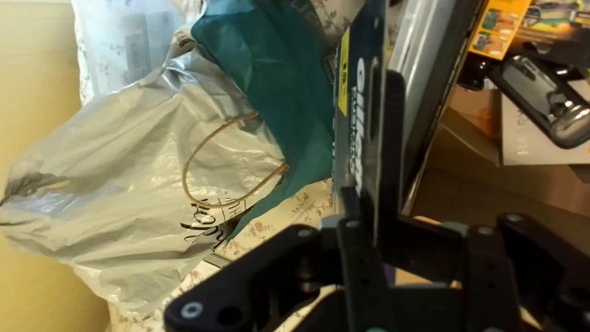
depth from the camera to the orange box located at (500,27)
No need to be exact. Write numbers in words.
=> sixteen inches
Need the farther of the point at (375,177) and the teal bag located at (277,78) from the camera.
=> the teal bag located at (277,78)
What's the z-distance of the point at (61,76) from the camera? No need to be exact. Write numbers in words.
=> thirty-eight inches
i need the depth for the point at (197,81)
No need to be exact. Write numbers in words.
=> thirteen inches
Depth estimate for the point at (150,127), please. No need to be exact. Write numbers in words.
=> thirteen inches
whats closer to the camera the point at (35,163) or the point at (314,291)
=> the point at (314,291)
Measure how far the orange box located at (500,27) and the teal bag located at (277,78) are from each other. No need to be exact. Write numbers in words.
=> eleven inches
